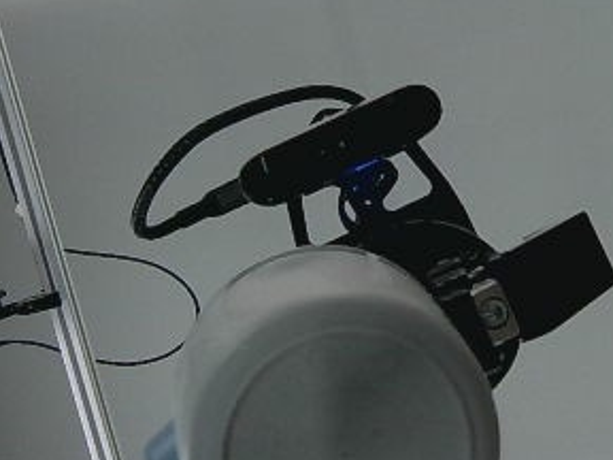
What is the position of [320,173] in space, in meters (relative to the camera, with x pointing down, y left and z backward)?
(-0.025, -0.006, -0.430)

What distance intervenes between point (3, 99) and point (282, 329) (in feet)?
3.918

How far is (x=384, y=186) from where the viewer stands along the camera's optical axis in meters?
0.437

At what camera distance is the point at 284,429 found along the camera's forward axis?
0.944ft

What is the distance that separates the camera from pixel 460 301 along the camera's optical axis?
13.66 inches

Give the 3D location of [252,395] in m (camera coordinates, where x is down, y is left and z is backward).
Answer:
(0.047, 0.015, -0.287)

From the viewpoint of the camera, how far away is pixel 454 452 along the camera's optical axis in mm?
289

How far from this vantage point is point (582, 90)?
2.540 metres

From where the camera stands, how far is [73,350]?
1.450m

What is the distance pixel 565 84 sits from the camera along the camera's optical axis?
8.347ft

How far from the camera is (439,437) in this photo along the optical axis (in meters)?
0.289

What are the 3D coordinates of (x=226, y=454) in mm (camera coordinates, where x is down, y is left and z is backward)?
(63, 22, -286)

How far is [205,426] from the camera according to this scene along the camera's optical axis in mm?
287
